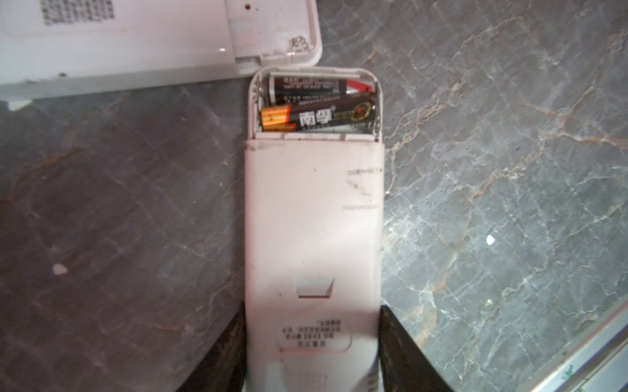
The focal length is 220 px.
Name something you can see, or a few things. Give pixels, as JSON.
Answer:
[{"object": "white remote control", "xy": [313, 221]}]

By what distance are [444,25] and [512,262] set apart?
0.396ft

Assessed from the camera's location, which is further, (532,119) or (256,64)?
(532,119)

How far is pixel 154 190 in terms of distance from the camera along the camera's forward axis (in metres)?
0.092

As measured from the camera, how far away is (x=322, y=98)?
8.5 centimetres

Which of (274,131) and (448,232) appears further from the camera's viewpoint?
(448,232)

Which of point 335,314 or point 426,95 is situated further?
point 426,95

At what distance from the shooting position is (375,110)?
8.6cm

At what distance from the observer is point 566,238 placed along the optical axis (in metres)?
0.124

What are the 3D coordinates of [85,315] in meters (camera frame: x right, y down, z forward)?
(-0.091, 0.046, 0.089)

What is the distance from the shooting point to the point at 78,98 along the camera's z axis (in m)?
0.087

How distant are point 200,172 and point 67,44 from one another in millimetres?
54

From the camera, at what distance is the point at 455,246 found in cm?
11.3

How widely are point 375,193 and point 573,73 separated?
0.141m

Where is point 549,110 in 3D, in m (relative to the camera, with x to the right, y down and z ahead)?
(0.130, -0.043, 0.120)

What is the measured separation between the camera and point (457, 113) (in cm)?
11.2

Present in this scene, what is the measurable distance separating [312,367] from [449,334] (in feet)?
0.255

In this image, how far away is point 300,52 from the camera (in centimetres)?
9.0
